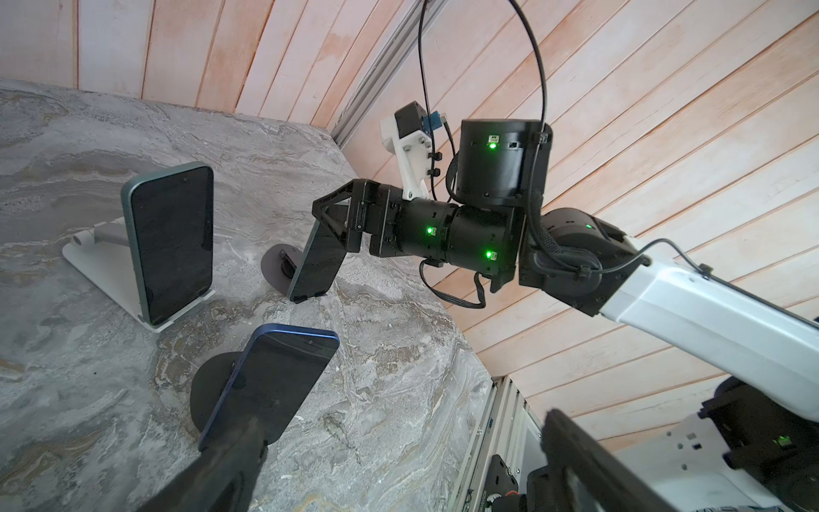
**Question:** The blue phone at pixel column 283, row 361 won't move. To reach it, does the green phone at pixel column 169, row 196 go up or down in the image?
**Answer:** down

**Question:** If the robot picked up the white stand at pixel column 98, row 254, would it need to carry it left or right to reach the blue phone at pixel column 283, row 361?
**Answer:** right

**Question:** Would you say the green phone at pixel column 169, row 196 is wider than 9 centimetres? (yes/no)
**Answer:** no

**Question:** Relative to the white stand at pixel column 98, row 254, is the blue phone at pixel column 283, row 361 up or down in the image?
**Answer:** down

